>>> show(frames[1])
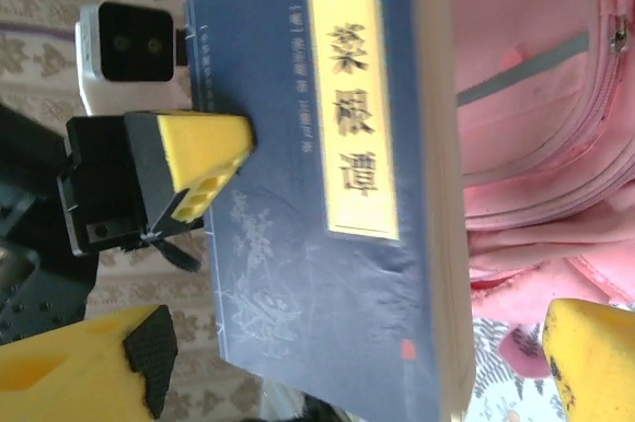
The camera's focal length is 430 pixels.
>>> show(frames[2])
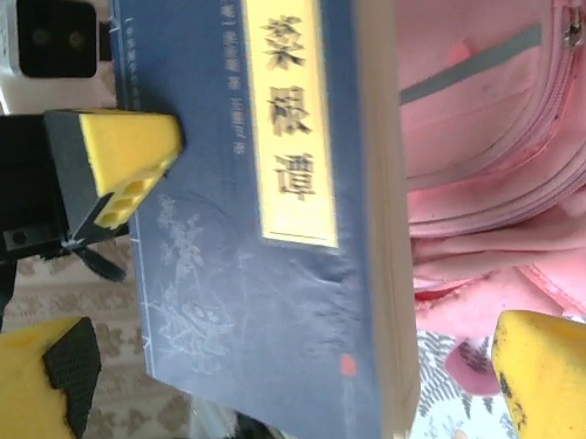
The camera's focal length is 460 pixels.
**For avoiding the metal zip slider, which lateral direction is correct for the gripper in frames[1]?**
left

